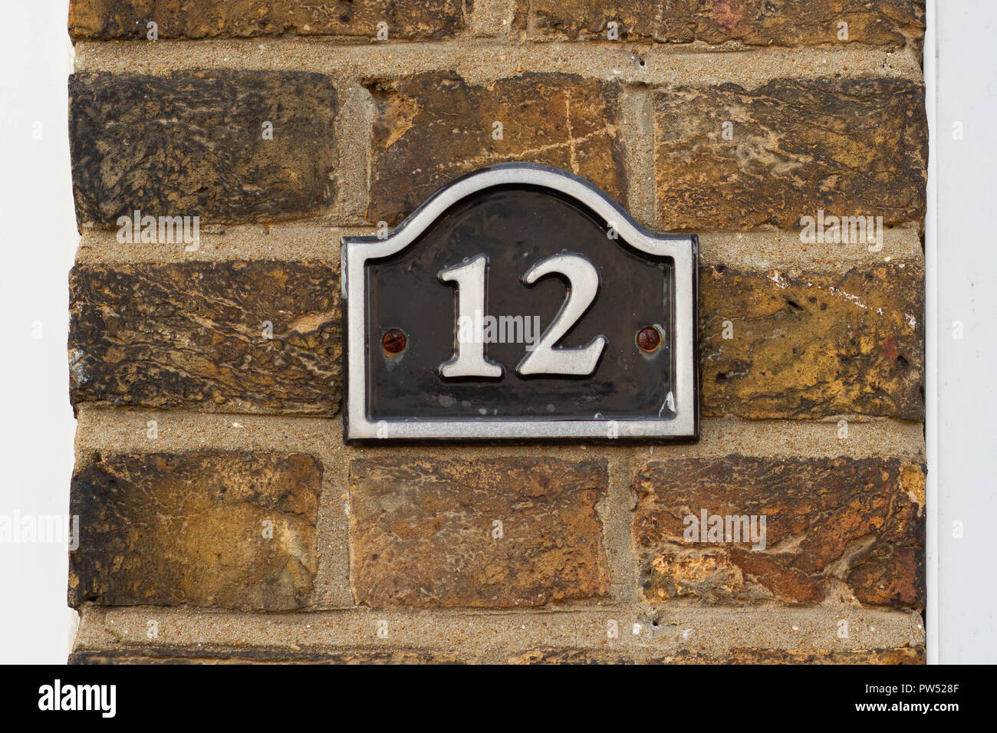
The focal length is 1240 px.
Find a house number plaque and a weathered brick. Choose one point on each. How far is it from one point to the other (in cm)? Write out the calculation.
House number plaque: pixel (521, 319), depth: about 48.9 cm
Weathered brick: pixel (798, 529), depth: about 49.1 cm
Gap across the image: about 13.8 cm
Depth gap = 49.1 - 48.9 = 0.2 cm
Straight-line distance = sqrt(gap across the image^2 + depth gap^2) = sqrt(13.8^2 + 0.2^2) = 13.8 cm
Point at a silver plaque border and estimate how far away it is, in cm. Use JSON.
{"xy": [514, 426], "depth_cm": 48.5}
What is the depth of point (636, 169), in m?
0.498
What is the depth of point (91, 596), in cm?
49.6
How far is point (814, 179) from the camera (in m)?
0.495
